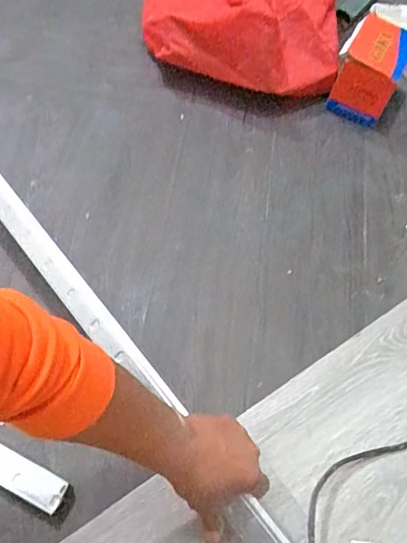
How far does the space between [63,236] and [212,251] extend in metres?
0.220

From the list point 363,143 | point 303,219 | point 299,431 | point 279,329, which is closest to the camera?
point 299,431

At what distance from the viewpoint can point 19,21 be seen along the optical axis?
0.970 meters

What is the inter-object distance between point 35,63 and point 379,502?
87.9 centimetres

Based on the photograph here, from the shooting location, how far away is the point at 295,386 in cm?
67.9

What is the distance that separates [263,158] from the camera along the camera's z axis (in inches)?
33.35

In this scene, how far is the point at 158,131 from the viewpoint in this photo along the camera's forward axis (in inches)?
33.63

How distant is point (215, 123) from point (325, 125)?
18.9cm

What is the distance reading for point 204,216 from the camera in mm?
785

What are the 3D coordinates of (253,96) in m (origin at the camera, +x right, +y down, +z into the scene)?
(0.084, -0.296, 0.889)

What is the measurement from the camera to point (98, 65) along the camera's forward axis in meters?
0.921

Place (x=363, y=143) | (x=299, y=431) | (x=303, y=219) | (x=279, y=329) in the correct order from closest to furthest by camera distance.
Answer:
(x=299, y=431) < (x=279, y=329) < (x=303, y=219) < (x=363, y=143)

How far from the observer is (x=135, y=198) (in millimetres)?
793

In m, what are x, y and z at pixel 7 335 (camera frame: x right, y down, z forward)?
(-0.121, 0.039, 0.310)

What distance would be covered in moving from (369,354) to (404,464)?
14.3cm

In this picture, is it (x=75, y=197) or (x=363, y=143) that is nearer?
(x=75, y=197)

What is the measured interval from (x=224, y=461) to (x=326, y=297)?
31.7 cm

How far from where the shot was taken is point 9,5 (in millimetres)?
992

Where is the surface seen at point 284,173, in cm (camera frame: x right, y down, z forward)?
(12.8, -15.6, 84.2)

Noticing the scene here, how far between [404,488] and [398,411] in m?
0.092

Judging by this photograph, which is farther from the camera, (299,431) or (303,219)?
(303,219)

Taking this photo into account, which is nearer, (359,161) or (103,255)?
(103,255)

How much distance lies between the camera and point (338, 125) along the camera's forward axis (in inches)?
35.36
